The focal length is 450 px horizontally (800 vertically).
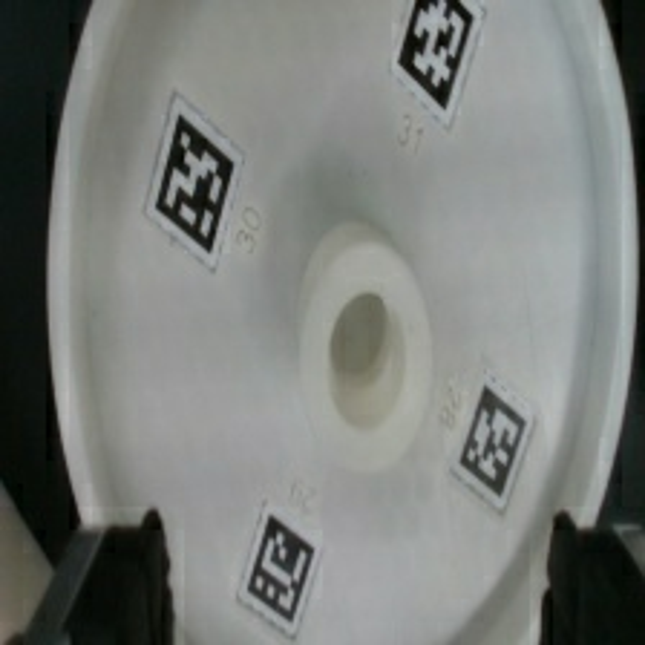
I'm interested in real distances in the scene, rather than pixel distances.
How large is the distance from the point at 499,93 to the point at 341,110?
0.187 ft

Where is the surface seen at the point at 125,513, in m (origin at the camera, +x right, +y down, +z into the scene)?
(-0.073, 0.040, 0.165)

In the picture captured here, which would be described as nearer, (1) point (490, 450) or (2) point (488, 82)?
(2) point (488, 82)

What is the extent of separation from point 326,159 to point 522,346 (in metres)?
0.087

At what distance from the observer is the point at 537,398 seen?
183 mm

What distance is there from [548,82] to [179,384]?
0.478ft

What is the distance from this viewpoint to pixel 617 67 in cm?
15.3

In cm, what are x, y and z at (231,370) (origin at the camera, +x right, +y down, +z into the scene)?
(-3.5, 1.1, 16.9)

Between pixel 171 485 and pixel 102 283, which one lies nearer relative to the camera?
pixel 102 283

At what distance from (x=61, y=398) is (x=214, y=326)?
50 millimetres

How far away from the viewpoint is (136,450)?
0.551 feet

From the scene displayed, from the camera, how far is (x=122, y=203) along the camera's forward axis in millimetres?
150

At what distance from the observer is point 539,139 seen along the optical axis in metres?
0.167

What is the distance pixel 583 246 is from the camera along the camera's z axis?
0.174 m

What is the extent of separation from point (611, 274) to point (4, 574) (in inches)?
8.89

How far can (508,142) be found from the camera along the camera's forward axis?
167 mm

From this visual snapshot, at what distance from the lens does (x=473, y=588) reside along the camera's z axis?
7.52 inches

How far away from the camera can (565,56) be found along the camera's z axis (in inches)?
6.22

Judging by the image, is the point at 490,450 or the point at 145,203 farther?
the point at 490,450

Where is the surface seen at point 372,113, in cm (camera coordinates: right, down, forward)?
(1.6, -4.0, 16.1)

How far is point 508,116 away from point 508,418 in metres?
0.066
